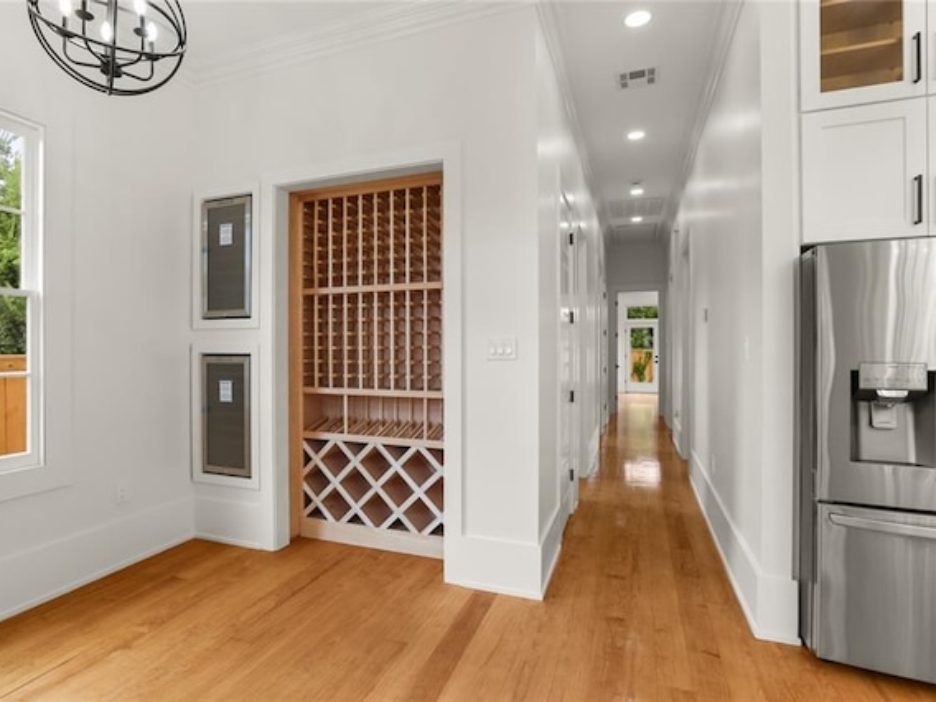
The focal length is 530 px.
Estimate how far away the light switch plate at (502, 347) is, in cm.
265.2
